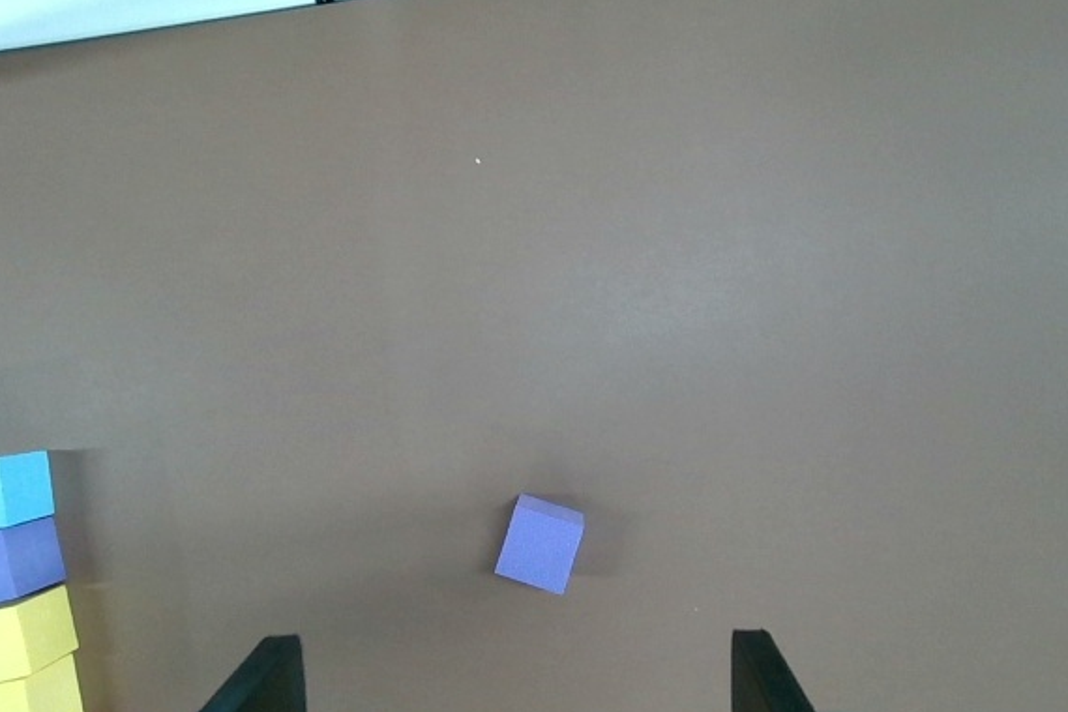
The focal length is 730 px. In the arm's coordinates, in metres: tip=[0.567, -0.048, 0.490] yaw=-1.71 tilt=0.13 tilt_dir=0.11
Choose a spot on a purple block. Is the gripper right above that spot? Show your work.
Purple block: pixel (544, 538)
Spot straight below the gripper: (567, 450)
Error right in the image ≈ -0.019 m
Error up in the image ≈ -0.067 m
Image right, in the arm's axes = (cos(yaw), sin(yaw)) = (cos(-1.71), sin(-1.71)) = (-0.139, -0.990)
Image up, in the arm's axes = (-sin(yaw), cos(yaw)) = (0.990, -0.139)
Move = error right × image right + error up × image up = -0.019 × (-0.139, -0.990) + (-0.067) × (0.990, -0.139) = (-0.064, 0.028) m
New position = tip + move = (0.567, -0.048) + (-0.064, 0.028) = (0.503, -0.020) m
Length of the move = √((-0.064)² + 0.028²) = 0.070 m
Lined up (within 0.02 m)? 0.070 ≥ 0.02, so no
